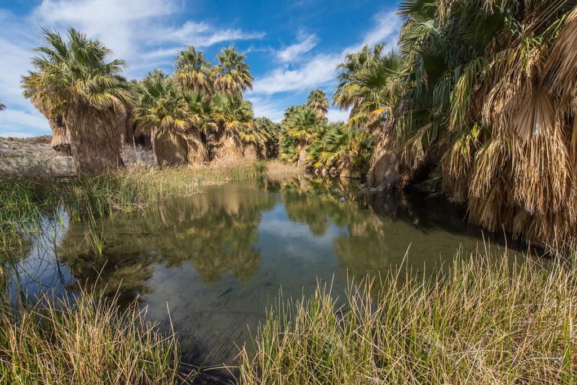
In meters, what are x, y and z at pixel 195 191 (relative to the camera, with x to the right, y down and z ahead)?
(-4.77, -0.06, 11.52)

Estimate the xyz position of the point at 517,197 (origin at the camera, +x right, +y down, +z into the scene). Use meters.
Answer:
(3.39, 0.08, 3.31)

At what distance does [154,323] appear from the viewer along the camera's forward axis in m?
2.37

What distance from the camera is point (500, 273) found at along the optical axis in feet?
9.48

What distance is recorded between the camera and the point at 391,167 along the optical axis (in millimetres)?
9547

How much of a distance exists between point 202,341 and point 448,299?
222 cm

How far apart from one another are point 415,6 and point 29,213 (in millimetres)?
10013

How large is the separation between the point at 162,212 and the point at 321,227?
5140mm

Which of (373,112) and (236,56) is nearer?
(373,112)

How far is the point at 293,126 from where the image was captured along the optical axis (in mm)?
24391

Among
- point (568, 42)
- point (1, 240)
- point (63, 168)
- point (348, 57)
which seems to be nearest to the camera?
point (568, 42)

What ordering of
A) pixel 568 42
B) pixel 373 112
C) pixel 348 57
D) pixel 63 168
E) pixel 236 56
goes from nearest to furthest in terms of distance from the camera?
pixel 568 42 < pixel 373 112 < pixel 63 168 < pixel 348 57 < pixel 236 56

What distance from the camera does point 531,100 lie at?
3104 mm

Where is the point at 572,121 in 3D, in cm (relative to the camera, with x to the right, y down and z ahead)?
(368, -92, 290)

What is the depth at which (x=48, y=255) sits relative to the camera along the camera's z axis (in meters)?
3.86

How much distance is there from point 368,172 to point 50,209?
446 inches

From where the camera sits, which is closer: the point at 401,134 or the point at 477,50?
the point at 477,50

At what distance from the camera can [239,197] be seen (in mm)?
10266

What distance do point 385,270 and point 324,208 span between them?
456 centimetres

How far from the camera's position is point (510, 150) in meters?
3.30

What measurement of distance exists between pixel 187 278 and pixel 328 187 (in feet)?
33.6

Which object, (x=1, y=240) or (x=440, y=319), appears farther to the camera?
(x=1, y=240)

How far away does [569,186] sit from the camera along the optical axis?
2.89m
